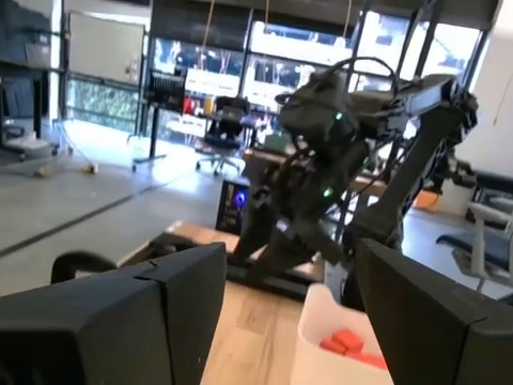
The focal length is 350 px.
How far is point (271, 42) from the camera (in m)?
4.180
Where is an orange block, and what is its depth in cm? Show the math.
Pixel: (345, 337)
Edges: (336, 331), (360, 348)
Size in pixels = sqrt((360 - 336)^2 + (348 - 331)^2) = 29 px
Actual size: about 3.6 cm
Depth = focal length * actual size / size in pixels = 350 * 3.6 / 29 = 43.4 cm
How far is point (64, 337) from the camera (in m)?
0.036
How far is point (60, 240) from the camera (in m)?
2.234
